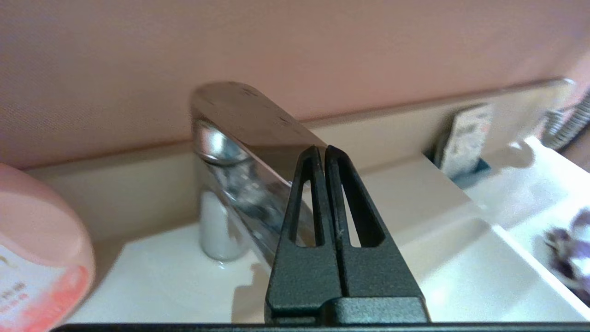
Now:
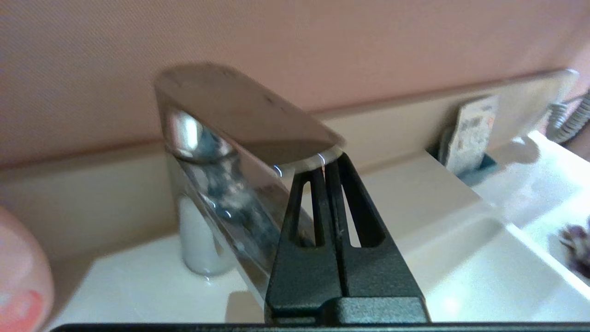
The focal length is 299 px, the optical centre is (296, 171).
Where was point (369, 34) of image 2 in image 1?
[372, 50]
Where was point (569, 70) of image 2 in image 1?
[566, 80]
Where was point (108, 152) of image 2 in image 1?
[141, 152]
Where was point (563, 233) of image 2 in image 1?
[548, 234]
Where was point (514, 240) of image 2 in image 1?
[499, 240]
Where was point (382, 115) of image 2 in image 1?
[382, 122]
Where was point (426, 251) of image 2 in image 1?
[416, 246]
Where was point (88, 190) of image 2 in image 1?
[123, 183]
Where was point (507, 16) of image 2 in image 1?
[502, 33]
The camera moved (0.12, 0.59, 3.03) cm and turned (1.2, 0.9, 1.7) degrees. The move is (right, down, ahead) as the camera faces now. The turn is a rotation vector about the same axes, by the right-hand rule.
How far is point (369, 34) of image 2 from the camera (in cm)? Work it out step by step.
Match in image 1: (372, 50)
Lens distortion: small
Without the rotation = (372, 50) rotated by (-1.2, -0.9, -1.7) degrees = (363, 56)
Parallax in y = 56 − 34 = 22 px
Pixels from centre = 56 − 171 = -115 px
Depth = (focal length × move down − pixels from centre × move ahead) ÷ parallax = (299 × 0.59 − (-115) × 3.03) ÷ 22 = (176.41 − (-348.45)) ÷ 22 = 524.86 ÷ 22 = 23.9 cm
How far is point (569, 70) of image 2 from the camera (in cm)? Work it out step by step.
Match in image 1: (566, 80)
Lens distortion: small
Without the rotation = (566, 80) rotated by (-1.2, -0.9, -1.7) degrees = (553, 80)
Parallax in x = 553 − 569 = -16 px
Pixels from centre = 553 − 296 = 257 px
Depth = (focal length × move right − pixels from centre × move ahead) ÷ parallax = (299 × 0.12 − 257 × 3.03) ÷ (-16) = (35.88 − 778.71) ÷ (-16) = -742.83 ÷ (-16) = 46.4 cm
